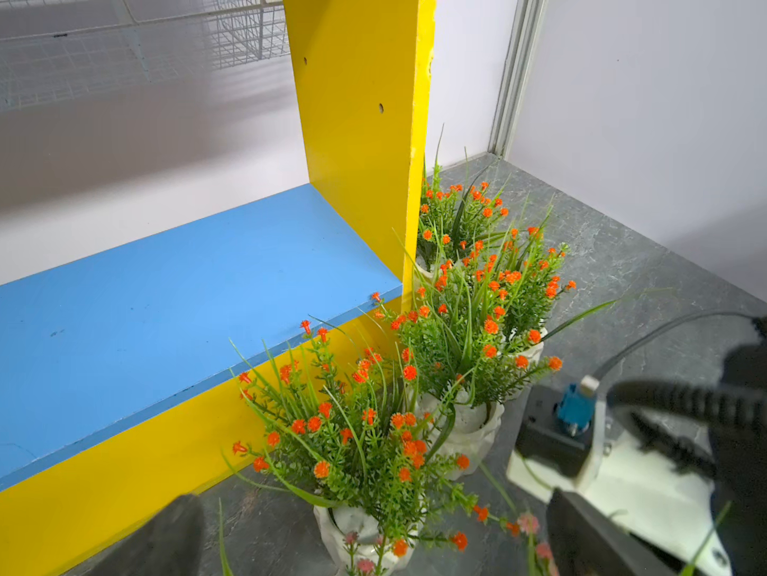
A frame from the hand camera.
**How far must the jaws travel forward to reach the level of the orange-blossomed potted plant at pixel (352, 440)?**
10.2 cm.

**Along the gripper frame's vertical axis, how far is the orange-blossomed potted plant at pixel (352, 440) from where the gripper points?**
Down by 7.8 cm.

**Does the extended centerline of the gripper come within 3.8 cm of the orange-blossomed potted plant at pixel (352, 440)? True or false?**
False.

